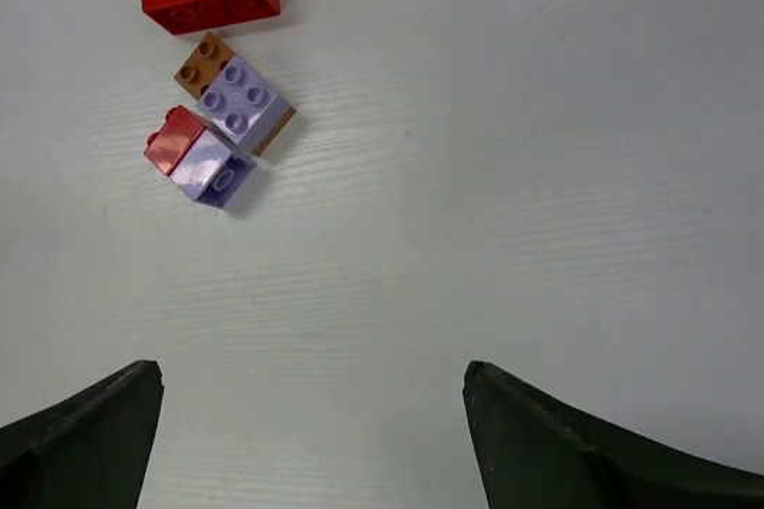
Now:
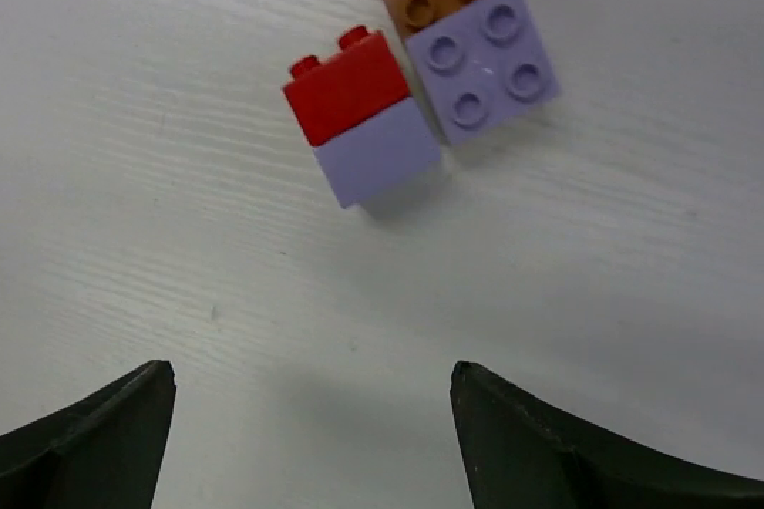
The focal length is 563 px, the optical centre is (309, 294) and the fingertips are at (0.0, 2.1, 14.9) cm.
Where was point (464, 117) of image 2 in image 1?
[233, 127]
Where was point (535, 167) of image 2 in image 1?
[310, 146]
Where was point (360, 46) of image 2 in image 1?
[173, 116]
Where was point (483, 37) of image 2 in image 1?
[226, 85]
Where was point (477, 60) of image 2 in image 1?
[228, 96]
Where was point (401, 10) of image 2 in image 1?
[198, 93]
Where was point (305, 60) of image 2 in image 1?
[152, 135]
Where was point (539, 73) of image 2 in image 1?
[260, 89]
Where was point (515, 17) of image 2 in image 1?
[237, 68]
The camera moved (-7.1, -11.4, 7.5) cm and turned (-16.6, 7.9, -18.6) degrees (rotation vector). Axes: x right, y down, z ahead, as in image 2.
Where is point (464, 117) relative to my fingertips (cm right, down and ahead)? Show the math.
In image 1: (233, 127)
Lens distortion: small
Corrected for the turn = (233, 127) rotated by (16.6, -7.9, 18.6) degrees = (233, -111)
Shift in x = 233 - 464 = -231 px
Pixels from centre = 233 - 309 = -76 px
Depth = (focal length × move right - pixels from centre × move ahead) / shift = (563 × (-7.1) - (-76) × 7.5) / (-231) = (-3997.3 - (-570)) / (-231) = -3427.3 / (-231) = 14.8 cm
Right of the camera = (x - centre x) × depth / focal length = (464 - 309) × 14.8 / 563 = 4.1 cm
Down from the camera = (y - centre y) × depth / focal length = (117 - 294) × 14.8 / 563 = -4.7 cm
From the fingertips = (right, down, depth) - fingertips = (4.1, -4.7, 14.8) - (0.0, 2.1, 14.9) = (4.1, -6.8, -0.1) cm
If I closed now, would that point be between the fingertips? no
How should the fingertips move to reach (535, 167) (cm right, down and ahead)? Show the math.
In image 1: (310, 146)
Lens distortion: small
Corrected for the turn = (310, 146) rotated by (16.6, -7.9, 18.6) degrees = (310, -50)
Shift in x = 310 - 535 = -225 px
Pixels from centre = 310 - 309 = 1 px
Depth = (focal length × move right - pixels from centre × move ahead) / shift = (563 × (-7.1) - 1 × 7.5) / (-225) = (-3997.3 - 7.5) / (-225) = -4004.8 / (-225) = 17.8 cm
Right of the camera = (x - centre x) × depth / focal length = (535 - 309) × 17.8 / 563 = 7.1 cm
Down from the camera = (y - centre y) × depth / focal length = (167 - 294) × 17.8 / 563 = -4.0 cm
From the fingertips = (right, down, depth) - fingertips = (7.1, -4.0, 17.8) - (0.0, 2.1, 14.9) = (7.1, -6.1, 2.9) cm
If I closed now, would that point be between the fingertips? no
